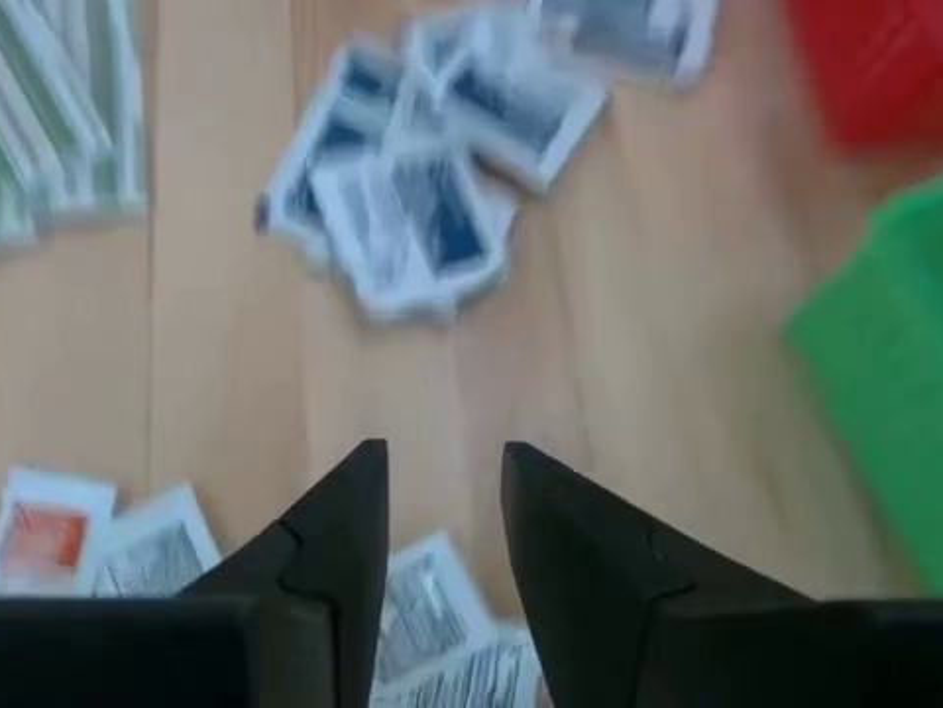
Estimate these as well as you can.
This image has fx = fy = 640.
<question>If the camera turned away from the small white red-printed packet at (55, 512) by mistake, from which edge of the view would the small white red-printed packet at (55, 512) leave, left or right?</question>
<answer>left</answer>
<question>To move the red basket at (906, 58) toward the frame edge it is already nearest, should the wrist yaw right or left?</question>
<answer>left</answer>
